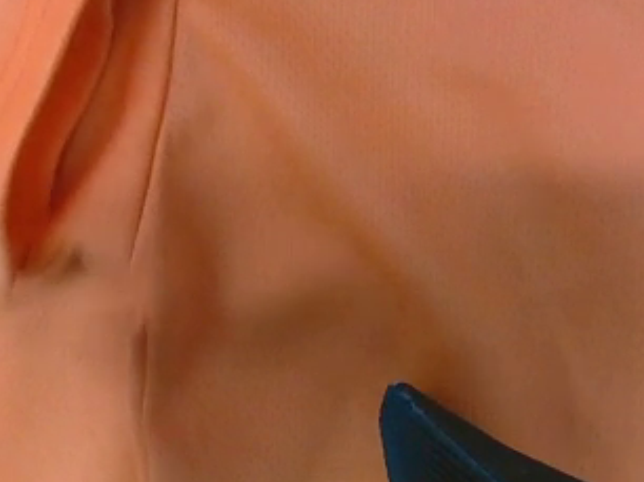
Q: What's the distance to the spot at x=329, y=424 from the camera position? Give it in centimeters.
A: Close to 16.1 cm.
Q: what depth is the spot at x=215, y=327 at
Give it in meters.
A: Roughly 0.160 m from the viewpoint.
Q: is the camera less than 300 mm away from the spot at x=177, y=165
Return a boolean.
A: True
